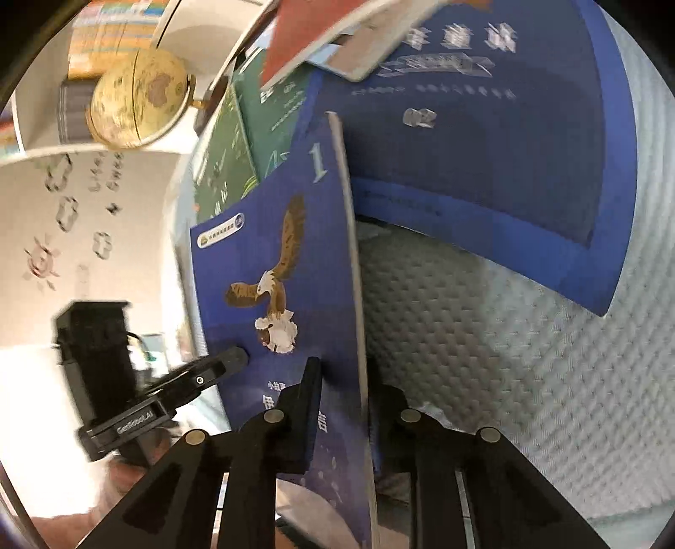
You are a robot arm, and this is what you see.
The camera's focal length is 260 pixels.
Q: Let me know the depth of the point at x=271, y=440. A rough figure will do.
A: 70 mm
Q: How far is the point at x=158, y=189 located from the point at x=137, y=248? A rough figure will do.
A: 466 mm
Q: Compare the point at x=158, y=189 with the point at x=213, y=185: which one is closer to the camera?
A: the point at x=213, y=185
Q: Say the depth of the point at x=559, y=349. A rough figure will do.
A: 58 mm
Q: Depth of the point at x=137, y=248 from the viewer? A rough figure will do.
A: 1316 mm
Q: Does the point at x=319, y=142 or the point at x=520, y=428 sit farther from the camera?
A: the point at x=319, y=142
